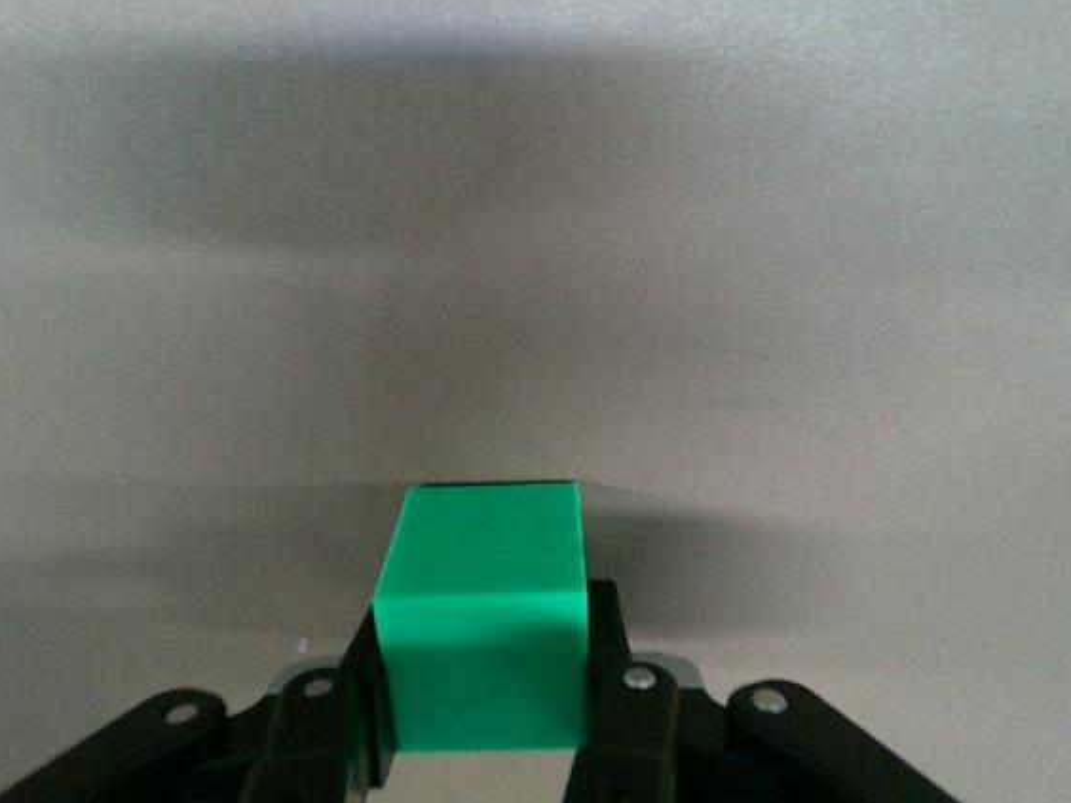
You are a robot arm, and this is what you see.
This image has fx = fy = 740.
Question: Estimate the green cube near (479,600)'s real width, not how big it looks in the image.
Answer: 3.6cm

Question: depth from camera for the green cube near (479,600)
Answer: 12.4cm

